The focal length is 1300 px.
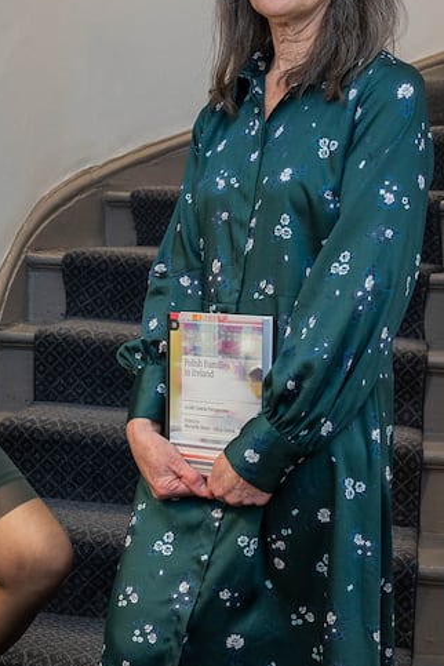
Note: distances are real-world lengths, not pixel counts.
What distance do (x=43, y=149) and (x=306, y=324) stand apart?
2.02 metres

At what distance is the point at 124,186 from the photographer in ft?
12.4

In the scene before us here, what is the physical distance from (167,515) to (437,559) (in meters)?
0.74

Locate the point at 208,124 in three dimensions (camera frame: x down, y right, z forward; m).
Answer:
(-0.30, -0.02, 1.88)

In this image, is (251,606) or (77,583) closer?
(251,606)

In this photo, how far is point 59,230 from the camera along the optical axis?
11.5 feet

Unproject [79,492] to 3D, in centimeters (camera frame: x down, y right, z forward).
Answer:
(34, -30, 273)

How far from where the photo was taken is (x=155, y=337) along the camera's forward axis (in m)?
1.87

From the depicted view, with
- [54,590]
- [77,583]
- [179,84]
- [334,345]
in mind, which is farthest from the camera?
[179,84]

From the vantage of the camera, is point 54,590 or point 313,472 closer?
point 313,472

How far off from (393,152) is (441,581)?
90cm

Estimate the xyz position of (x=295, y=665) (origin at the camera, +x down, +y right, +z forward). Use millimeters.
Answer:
(434, 95, 1711)

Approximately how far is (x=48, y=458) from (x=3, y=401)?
0.35 m

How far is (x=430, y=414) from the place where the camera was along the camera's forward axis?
105 inches

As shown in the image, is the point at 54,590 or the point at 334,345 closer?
the point at 334,345

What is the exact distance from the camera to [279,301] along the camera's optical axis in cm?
171

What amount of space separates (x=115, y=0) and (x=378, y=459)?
2577 mm

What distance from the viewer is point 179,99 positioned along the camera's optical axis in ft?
13.3

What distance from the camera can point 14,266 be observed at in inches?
126

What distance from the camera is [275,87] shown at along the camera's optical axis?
180 centimetres

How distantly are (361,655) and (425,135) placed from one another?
664 mm

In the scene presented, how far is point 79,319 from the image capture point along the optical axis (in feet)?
10.6

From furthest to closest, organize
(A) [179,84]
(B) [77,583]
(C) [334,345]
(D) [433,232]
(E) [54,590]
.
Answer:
1. (A) [179,84]
2. (D) [433,232]
3. (B) [77,583]
4. (E) [54,590]
5. (C) [334,345]
